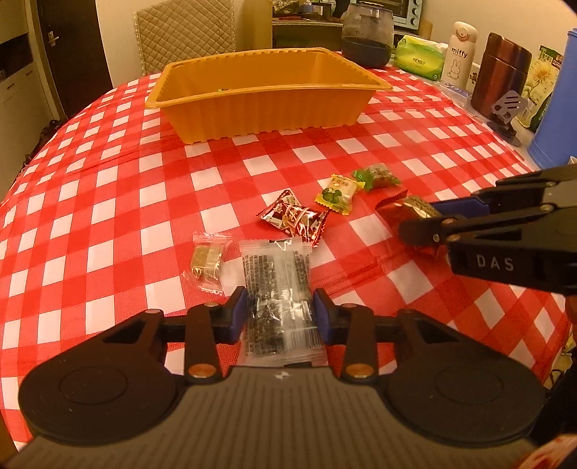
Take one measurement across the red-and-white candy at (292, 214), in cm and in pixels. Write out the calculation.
True size ≈ 4.6 cm
Edge pixels: (272, 203), (323, 232)
Size in pixels = √((323 − 272)² + (232 − 203)²) = 59 px
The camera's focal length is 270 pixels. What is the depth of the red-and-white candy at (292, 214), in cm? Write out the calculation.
Depth = focal length × true size / size in pixels = 270 × 4.6 / 59 = 21.1 cm
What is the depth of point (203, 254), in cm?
18.2
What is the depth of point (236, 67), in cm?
37.5
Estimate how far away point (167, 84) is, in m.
0.285
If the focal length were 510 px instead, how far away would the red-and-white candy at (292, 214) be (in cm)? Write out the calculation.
Depth = focal length × true size / size in pixels = 510 × 4.6 / 59 = 39.8 cm
